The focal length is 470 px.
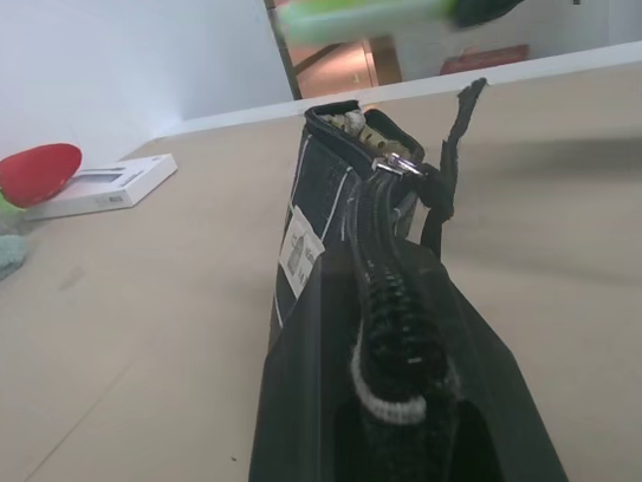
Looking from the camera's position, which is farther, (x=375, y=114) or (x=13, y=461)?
(x=13, y=461)

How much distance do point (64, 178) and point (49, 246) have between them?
107mm

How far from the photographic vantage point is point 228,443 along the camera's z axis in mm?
198

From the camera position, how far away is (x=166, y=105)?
2.601 ft

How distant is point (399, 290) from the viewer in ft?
0.216

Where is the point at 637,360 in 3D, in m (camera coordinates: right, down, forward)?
(0.121, 0.046, 0.176)

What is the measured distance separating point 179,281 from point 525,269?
0.227 m

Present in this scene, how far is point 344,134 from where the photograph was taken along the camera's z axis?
5.74 inches

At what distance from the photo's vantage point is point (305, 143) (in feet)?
0.558

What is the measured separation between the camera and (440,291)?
0.069 meters

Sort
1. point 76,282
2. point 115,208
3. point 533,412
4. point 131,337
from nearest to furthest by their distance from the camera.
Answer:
point 533,412, point 131,337, point 76,282, point 115,208

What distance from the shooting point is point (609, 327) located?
7.58 inches

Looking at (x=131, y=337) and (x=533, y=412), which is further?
(x=131, y=337)

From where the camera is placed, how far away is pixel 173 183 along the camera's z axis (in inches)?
21.72

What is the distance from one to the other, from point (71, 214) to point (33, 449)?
14.70 inches

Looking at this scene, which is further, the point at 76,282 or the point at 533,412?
the point at 76,282

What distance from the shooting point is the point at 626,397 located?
0.540ft

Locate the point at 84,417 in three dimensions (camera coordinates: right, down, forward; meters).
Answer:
(-0.120, 0.090, 0.239)

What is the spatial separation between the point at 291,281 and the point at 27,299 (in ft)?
1.040

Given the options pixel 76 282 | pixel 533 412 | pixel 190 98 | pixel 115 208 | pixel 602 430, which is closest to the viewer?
pixel 533 412

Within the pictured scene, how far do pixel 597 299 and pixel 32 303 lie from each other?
39.3cm

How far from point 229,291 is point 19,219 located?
38.0 centimetres

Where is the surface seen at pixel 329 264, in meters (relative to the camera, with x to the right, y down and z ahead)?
(0.001, 0.004, 0.076)
